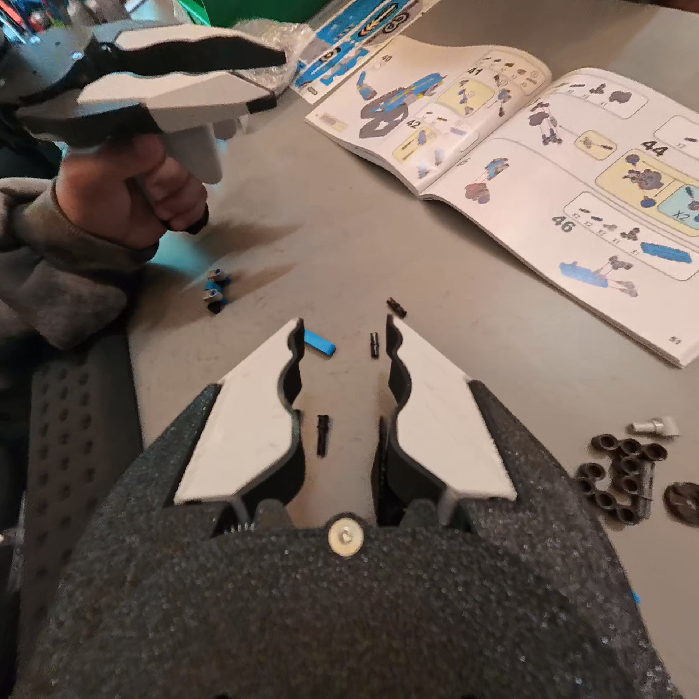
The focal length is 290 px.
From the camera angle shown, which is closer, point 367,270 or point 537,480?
point 537,480

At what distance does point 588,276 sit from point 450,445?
15.4cm

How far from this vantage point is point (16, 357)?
27.5 cm

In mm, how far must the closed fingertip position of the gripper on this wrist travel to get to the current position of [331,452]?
83

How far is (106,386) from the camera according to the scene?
0.242m

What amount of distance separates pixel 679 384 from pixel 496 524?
148 mm

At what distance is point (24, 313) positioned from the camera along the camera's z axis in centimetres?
23.5

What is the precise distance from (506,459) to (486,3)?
42.0 cm

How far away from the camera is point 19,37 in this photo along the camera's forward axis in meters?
0.173

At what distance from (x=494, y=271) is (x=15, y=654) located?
1.318 ft

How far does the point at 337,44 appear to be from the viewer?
0.345 m

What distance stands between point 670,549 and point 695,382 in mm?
73

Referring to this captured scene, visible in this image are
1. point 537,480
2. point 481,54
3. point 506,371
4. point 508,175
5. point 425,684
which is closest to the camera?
point 425,684

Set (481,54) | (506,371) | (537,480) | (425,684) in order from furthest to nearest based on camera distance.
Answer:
(481,54)
(506,371)
(537,480)
(425,684)

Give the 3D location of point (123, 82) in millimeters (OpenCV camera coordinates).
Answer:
(-121, -143, 157)

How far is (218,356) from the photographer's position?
0.237m

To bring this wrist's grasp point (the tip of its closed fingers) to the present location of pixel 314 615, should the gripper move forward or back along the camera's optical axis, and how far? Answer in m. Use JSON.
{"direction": "back", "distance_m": 0.109}

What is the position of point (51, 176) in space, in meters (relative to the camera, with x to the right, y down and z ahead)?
(-0.865, -0.502, 0.851)

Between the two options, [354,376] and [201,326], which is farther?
[201,326]

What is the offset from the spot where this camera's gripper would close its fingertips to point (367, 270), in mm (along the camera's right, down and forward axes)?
(14, -44, 66)

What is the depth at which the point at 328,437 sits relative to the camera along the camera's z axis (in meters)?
0.183

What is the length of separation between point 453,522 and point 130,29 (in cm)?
30.5

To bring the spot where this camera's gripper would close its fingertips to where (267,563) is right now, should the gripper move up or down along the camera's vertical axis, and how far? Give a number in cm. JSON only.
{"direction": "down", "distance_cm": 5.0}

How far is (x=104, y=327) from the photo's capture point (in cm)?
27.5

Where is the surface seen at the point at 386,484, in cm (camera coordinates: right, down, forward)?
(2.0, 7.5, 16.2)

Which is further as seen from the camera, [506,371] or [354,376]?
[354,376]

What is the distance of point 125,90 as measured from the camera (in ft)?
0.508
